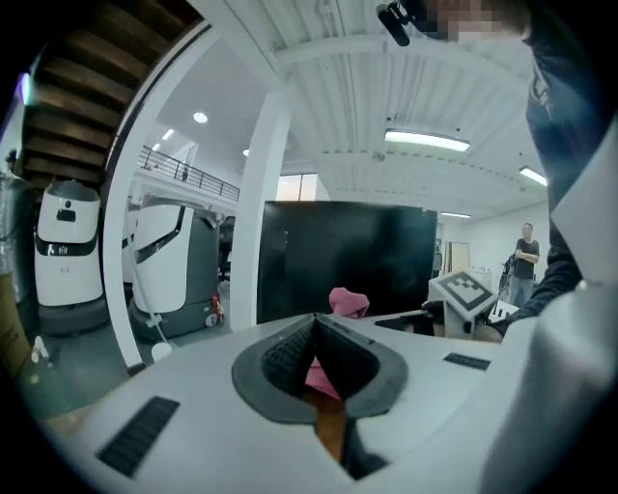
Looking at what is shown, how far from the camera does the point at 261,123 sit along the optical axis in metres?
1.132

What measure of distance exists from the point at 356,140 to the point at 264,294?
2.774m

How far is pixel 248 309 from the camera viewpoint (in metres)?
1.100

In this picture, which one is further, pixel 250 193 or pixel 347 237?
pixel 250 193

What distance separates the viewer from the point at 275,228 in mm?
332

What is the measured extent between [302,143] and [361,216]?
2.342 metres

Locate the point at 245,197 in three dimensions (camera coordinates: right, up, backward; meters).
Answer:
(-0.559, 0.389, -1.132)

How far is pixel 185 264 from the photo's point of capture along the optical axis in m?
0.932

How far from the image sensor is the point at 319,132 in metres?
2.087

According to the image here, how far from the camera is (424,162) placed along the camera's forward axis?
213.1cm

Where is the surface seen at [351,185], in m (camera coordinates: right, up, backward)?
(1.139, 1.713, -4.072)

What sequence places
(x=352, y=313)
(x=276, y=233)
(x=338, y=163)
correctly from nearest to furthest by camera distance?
1. (x=352, y=313)
2. (x=276, y=233)
3. (x=338, y=163)

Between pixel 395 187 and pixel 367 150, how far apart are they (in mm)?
1836

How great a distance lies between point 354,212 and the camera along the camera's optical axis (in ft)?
0.964

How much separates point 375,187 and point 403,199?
40.33 inches

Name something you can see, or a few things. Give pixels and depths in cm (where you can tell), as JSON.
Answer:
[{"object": "cloth", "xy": [348, 302]}, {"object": "fridge", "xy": [348, 256], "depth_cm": 30.0}, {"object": "person", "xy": [526, 261]}]

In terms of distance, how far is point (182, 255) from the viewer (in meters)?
0.905

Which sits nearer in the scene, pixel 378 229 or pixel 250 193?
pixel 378 229
